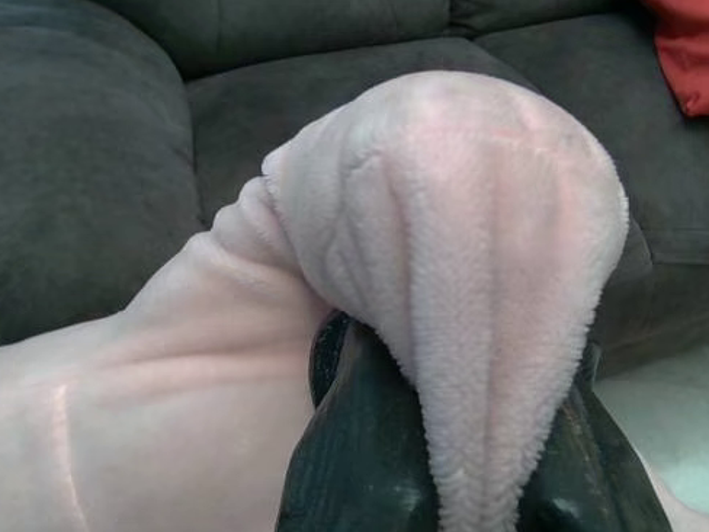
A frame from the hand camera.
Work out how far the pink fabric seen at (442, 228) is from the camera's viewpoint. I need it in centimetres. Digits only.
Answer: 6.1
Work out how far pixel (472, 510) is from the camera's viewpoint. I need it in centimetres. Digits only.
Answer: 5.6
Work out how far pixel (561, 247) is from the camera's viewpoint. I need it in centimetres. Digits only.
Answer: 6.2
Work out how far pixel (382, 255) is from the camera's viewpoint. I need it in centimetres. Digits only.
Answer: 6.4
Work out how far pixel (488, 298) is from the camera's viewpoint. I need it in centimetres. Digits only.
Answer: 6.0
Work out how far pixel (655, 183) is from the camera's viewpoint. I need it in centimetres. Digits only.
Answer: 70.4
